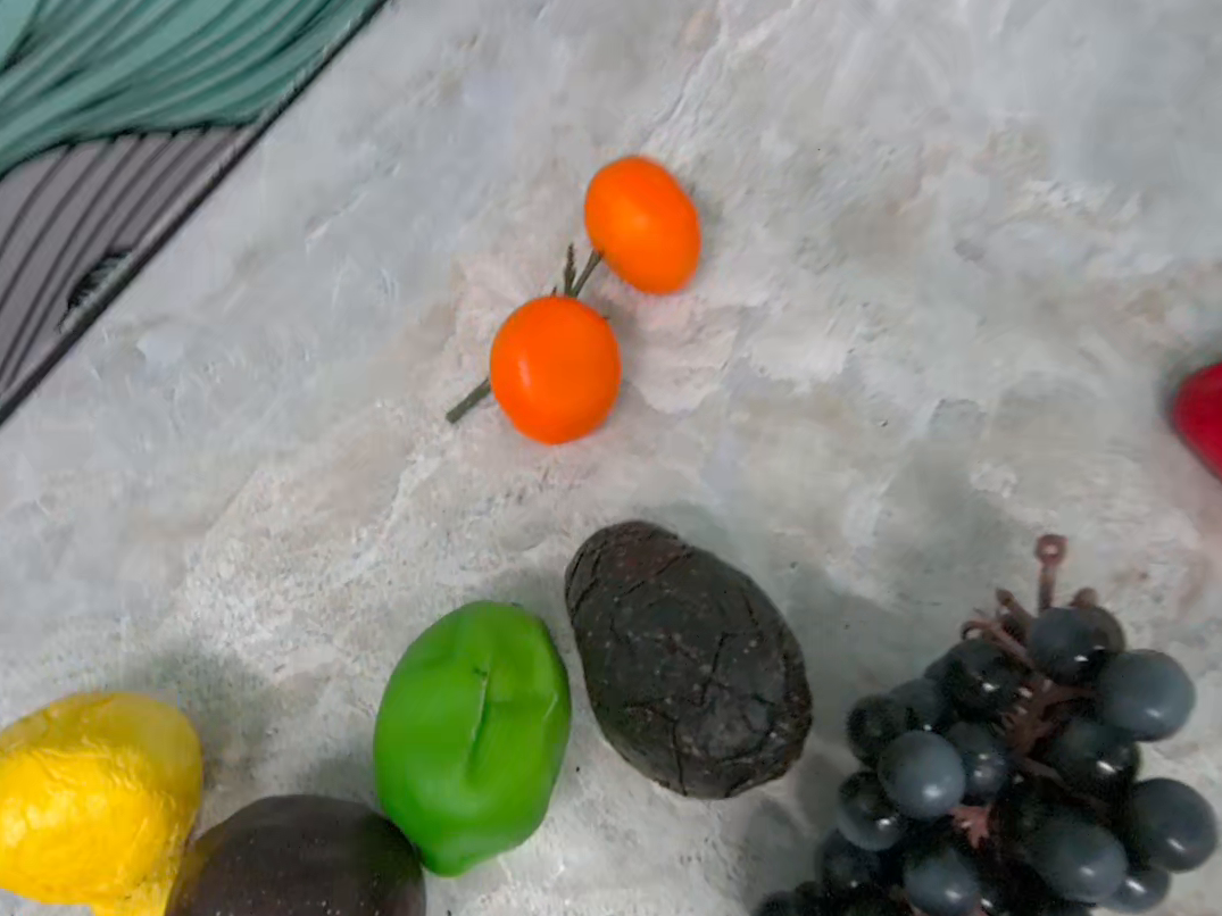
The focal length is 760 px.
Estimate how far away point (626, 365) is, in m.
0.272
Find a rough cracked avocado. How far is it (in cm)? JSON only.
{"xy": [688, 661], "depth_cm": 18.6}
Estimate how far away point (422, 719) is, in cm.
19.3
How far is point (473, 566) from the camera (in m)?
0.252
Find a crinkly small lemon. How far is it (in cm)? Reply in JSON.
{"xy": [80, 798], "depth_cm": 18.3}
